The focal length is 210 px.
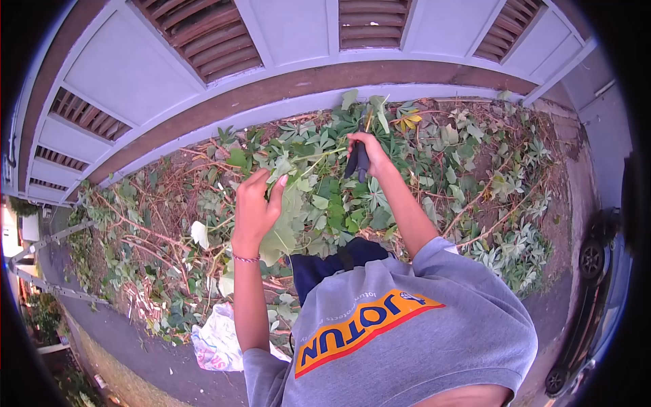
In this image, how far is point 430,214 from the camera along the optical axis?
4.300 ft

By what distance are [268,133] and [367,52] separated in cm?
93.6

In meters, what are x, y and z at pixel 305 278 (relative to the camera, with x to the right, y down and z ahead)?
(-0.044, 0.224, 0.608)

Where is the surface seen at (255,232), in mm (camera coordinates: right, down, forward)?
(-102, 43, 313)

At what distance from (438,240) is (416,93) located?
4.616 feet

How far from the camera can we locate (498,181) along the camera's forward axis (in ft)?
3.670

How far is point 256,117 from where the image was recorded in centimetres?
141.3

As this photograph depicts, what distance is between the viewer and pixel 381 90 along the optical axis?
4.138ft

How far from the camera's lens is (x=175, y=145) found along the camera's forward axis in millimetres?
1424

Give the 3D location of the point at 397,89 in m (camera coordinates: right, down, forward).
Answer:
(0.559, -0.833, 1.270)

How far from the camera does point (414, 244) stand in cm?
39.1

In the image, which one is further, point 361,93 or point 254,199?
point 361,93

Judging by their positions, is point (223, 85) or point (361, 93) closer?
point (223, 85)

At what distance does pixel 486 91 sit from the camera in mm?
1210

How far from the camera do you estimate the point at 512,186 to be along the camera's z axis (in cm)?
109.6

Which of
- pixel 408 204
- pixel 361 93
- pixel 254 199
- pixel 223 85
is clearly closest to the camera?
pixel 254 199

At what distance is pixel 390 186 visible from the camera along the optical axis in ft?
1.394

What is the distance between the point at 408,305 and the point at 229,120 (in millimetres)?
1546

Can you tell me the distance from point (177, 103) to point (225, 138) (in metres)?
0.555

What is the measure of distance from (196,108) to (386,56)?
121.0cm

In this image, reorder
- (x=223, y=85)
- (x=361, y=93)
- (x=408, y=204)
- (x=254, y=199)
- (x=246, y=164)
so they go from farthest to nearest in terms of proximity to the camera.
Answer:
1. (x=246, y=164)
2. (x=361, y=93)
3. (x=223, y=85)
4. (x=408, y=204)
5. (x=254, y=199)

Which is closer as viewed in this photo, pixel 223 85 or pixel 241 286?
pixel 241 286

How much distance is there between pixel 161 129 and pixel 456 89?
2.297 meters
